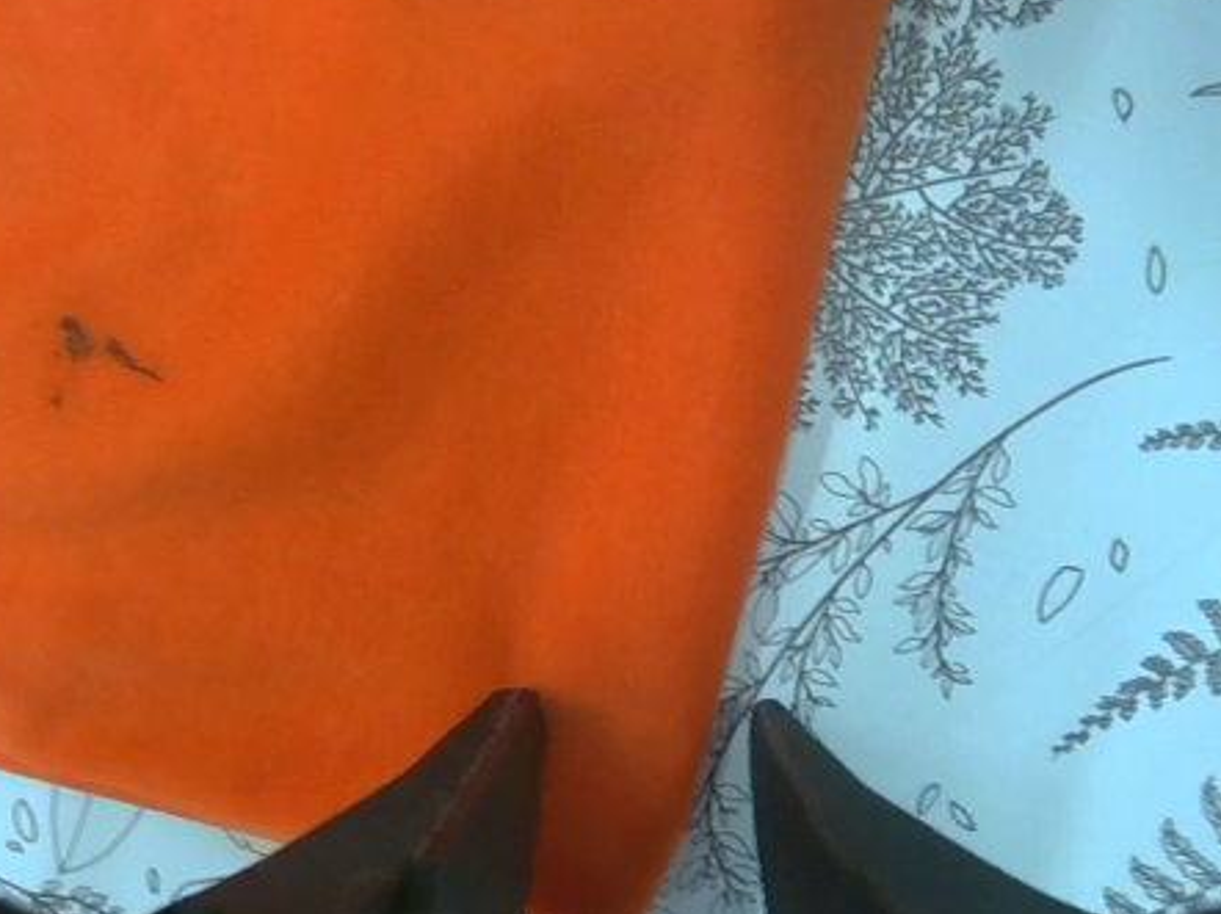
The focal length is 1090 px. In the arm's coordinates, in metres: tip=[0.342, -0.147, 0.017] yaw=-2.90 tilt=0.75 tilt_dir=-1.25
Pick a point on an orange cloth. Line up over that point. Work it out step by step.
Orange cloth: pixel (302, 299)
Where the gripper would land: (636, 717)
Offset right in the image ≈ -0.041 m
Offset up in the image ≈ 0.055 m
Image right, in the arm's axes = (cos(yaw), sin(yaw)) = (cos(-2.90), sin(-2.90)) = (-0.971, -0.239)
Image up, in the arm's axes = (-sin(yaw), cos(yaw)) = (0.239, -0.971)
Move = offset right × image right + offset up × image up = -0.041 × (-0.971, -0.239) + 0.055 × (0.239, -0.971) = (0.053, -0.044) m
New position = tip + move = (0.342, -0.147) + (0.053, -0.044) = (0.395, -0.191) m
Distance to move = √(0.053² + (-0.044)²) = 0.069 m
Lined up before moving (within 0.02 m)? 0.069 ≥ 0.02, so no
